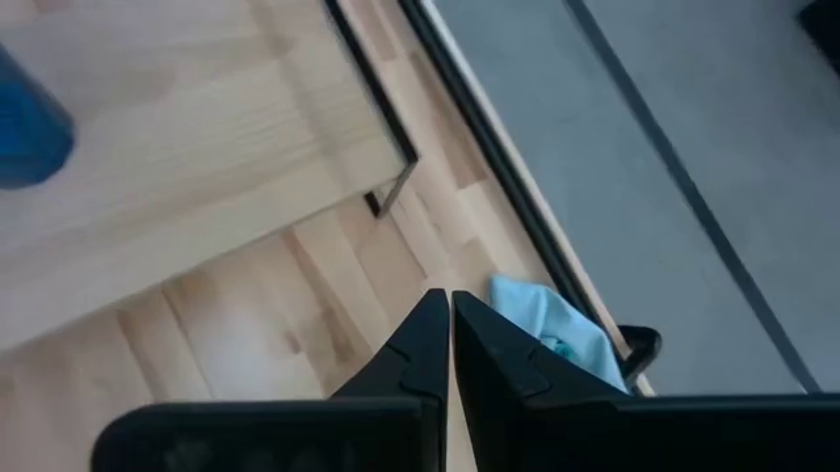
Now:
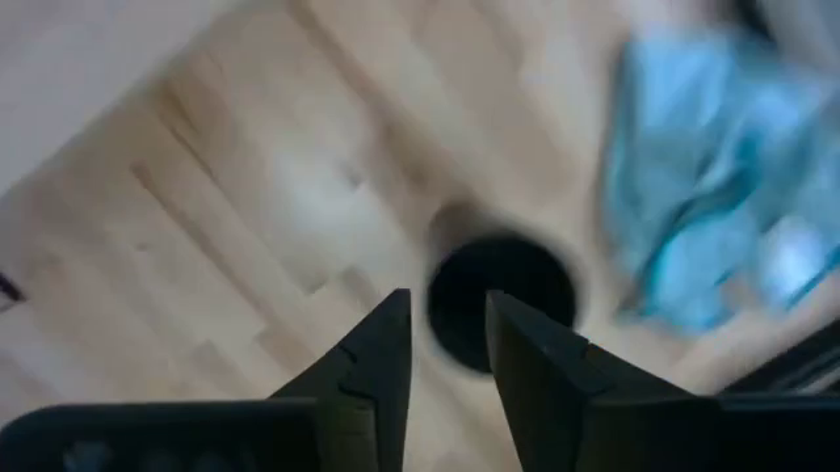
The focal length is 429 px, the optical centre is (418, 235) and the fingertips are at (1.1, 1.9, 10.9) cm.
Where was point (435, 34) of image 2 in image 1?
[369, 259]
